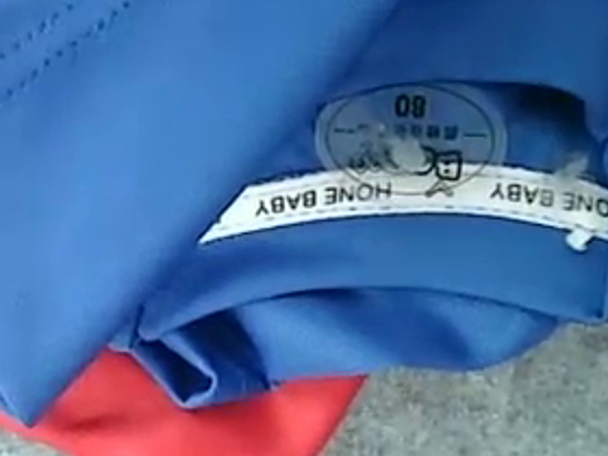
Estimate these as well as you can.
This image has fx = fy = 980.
Input: The spot at [205, 83] is how far from the camera? Roughly is fine. Answer in a sentence.
Output: The spot at [205, 83] appears at a camera distance of 174 millimetres.
Input: The spot at [207, 309] is how far from the camera? Roughly is fine. Answer in a sentence.
Output: The spot at [207, 309] appears at a camera distance of 195 millimetres.
Input: The spot at [281, 407] is how far from the camera? Roughly is fine. Answer in a sentence.
Output: The spot at [281, 407] appears at a camera distance of 206 millimetres.
Input: The spot at [565, 87] is how far from the camera? Roughly is fine. Answer in a sentence.
Output: The spot at [565, 87] appears at a camera distance of 193 millimetres.
